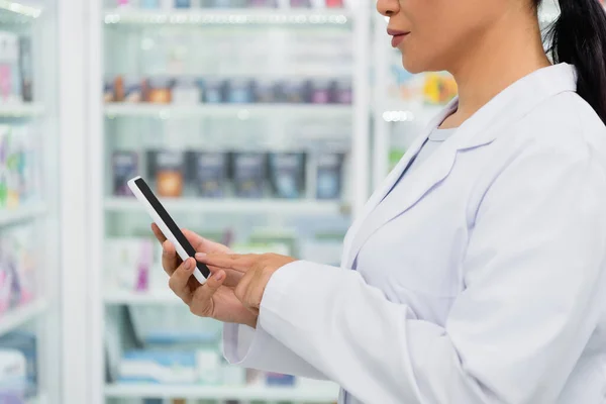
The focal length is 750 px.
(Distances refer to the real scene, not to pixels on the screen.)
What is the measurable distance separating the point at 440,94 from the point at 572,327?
2.56 m

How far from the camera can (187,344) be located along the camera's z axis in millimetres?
3541

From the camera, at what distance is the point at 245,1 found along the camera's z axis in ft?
10.8

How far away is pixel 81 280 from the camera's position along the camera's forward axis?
3.21 metres

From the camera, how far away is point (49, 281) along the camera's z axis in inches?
125

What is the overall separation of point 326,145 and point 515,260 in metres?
2.76

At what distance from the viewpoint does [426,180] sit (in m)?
0.92

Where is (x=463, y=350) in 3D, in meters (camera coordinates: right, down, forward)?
(0.17, 0.15, 0.78)

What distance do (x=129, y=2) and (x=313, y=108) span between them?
933 millimetres

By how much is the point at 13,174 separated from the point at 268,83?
3.62ft

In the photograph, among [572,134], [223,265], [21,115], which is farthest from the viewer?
[21,115]

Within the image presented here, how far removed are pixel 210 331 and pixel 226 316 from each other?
8.06 ft

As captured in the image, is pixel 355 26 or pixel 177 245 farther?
pixel 355 26

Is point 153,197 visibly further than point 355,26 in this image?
No

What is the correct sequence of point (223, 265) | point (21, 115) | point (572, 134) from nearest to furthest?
point (572, 134)
point (223, 265)
point (21, 115)

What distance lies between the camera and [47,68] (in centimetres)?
311

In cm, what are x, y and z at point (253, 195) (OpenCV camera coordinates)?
(-22, -3, 332)

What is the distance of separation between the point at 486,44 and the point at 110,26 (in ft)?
9.01

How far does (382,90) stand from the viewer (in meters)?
3.15

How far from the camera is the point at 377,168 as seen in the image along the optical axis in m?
3.19

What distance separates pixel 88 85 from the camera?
315 centimetres

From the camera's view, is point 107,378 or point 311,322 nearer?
point 311,322

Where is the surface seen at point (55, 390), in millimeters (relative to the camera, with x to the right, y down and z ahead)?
(-1074, 816, 3262)
